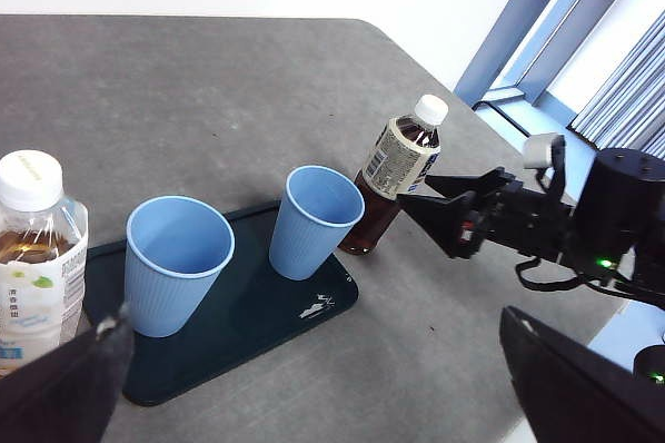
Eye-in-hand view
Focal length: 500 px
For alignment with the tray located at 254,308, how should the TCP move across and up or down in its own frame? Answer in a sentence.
Move the gripper 6.4 centimetres to the left and 20.4 centimetres down.
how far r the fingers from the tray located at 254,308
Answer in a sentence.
The distance from the fingertips to the tray is 39.2 centimetres.
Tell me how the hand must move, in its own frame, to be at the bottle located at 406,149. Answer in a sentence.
It's 8.6 centimetres to the right, 5.3 centimetres down and 37.8 centimetres forward in the gripper's frame.
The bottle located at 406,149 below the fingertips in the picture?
No.
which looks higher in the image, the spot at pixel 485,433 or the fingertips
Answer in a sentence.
The fingertips are higher in the image.
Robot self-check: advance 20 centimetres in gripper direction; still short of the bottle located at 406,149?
Yes
